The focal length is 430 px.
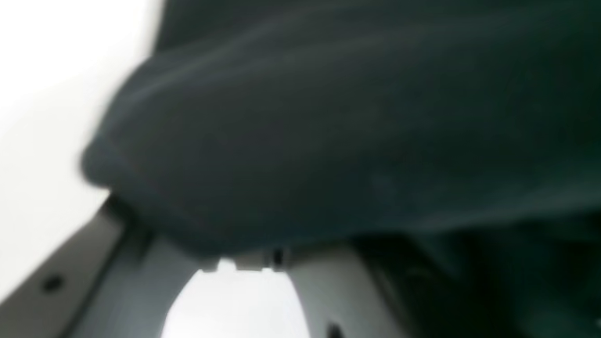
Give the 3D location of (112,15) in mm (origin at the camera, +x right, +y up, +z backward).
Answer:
(-100, 82, -211)

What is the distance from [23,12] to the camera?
7.68 inches

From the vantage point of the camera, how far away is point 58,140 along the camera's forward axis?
173 mm

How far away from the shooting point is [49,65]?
0.614 ft

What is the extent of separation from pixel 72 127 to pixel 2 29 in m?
0.07

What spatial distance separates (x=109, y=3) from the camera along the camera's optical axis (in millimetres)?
213

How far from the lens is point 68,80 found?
187 mm

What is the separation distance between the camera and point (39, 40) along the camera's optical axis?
19.1 centimetres

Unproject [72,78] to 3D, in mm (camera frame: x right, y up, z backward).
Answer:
(-109, 43, -188)

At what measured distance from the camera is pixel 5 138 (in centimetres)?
16.7

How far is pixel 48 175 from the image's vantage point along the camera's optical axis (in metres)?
0.17

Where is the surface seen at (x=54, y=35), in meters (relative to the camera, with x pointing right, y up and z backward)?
(-0.123, 0.067, -0.195)

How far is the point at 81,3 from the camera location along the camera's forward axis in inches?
8.19
